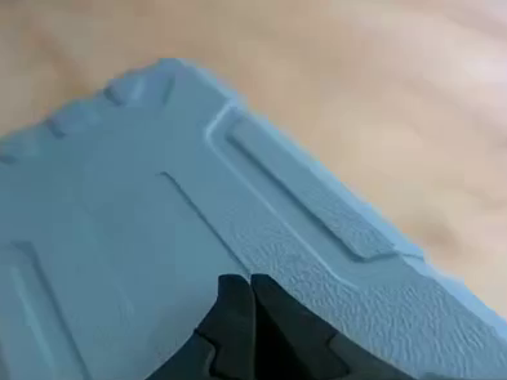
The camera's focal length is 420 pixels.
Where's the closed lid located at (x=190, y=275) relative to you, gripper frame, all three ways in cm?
Left 1.8cm, up 0.2cm, forward 1.2cm.
